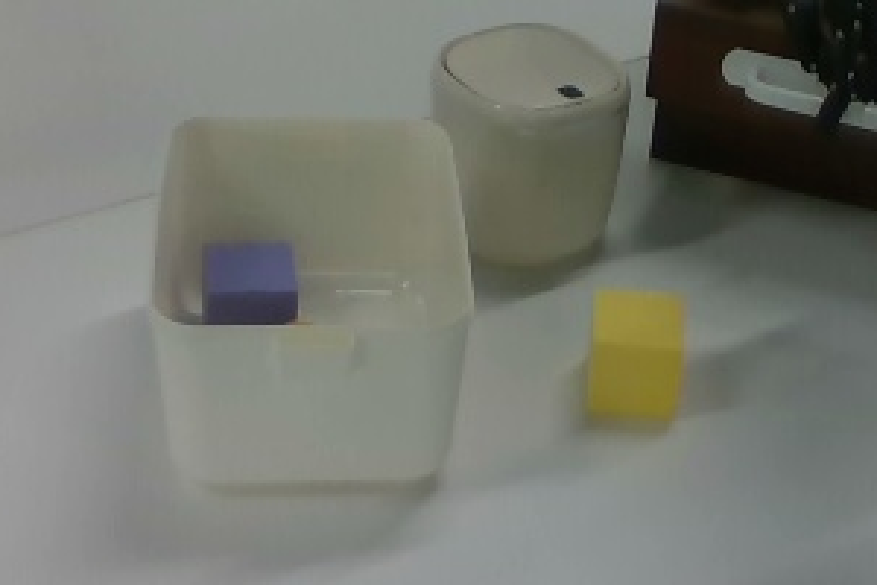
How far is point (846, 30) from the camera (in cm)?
113.4
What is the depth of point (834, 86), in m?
1.175
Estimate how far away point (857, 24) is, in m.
1.128
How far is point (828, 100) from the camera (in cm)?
118.8
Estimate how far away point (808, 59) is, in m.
1.170
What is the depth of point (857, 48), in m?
1.143
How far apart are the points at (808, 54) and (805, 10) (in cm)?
3.2
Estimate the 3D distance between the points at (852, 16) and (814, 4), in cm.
3.0
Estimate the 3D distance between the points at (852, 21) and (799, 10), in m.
0.038
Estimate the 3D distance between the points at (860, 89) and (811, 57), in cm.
3.9
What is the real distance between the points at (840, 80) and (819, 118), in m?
0.039
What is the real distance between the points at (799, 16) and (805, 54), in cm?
3.0
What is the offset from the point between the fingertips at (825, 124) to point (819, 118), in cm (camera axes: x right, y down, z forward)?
-0.6, -0.3, -1.5
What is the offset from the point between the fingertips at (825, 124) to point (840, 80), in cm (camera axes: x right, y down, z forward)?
0.3, -2.6, -4.4
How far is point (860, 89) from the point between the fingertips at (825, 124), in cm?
5.3
